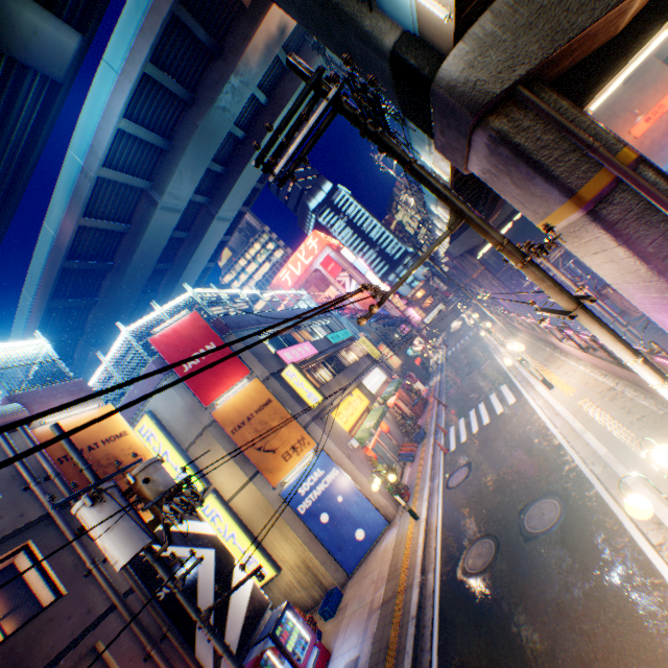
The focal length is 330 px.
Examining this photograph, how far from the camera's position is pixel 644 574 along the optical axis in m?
5.69

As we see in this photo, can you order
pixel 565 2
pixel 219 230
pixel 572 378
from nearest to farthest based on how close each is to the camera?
pixel 565 2 < pixel 572 378 < pixel 219 230

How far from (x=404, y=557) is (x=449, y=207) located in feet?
38.9

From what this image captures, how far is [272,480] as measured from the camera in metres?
14.5

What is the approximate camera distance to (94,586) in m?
8.59

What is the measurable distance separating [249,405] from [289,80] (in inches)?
901

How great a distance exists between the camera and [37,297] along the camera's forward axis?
78.6ft

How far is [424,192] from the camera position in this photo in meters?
23.2

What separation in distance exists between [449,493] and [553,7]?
14.6m

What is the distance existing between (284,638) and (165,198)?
24042mm

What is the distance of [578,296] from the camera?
468 cm

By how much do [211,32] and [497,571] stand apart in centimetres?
2699

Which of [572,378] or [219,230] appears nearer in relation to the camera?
[572,378]

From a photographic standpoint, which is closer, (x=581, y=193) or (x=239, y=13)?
(x=581, y=193)

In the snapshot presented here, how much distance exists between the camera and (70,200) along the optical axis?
67.7 feet

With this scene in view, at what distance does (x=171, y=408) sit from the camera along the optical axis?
15430mm

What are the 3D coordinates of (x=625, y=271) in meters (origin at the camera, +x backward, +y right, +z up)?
(-8.29, 7.24, 1.54)

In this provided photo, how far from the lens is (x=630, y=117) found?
102 ft

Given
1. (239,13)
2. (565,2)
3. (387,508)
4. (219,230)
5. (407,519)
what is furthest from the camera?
(219,230)

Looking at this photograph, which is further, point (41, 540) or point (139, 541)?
point (41, 540)

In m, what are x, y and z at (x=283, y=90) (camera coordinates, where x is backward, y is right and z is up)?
(-23.97, -3.63, 17.49)

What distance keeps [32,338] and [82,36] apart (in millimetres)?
20575

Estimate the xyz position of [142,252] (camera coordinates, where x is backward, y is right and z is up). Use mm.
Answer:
(-24359, -13969, 5976)
